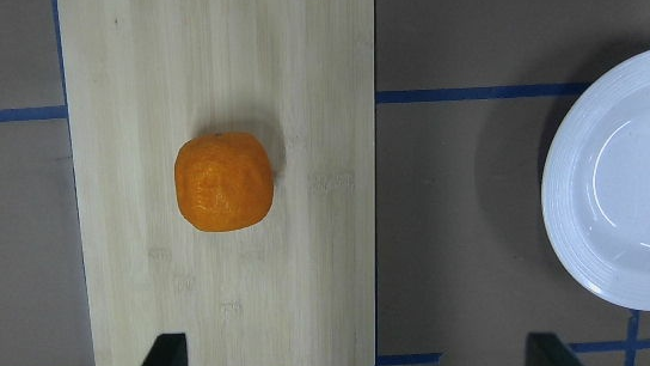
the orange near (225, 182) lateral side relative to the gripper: left
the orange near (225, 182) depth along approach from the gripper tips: 22 cm
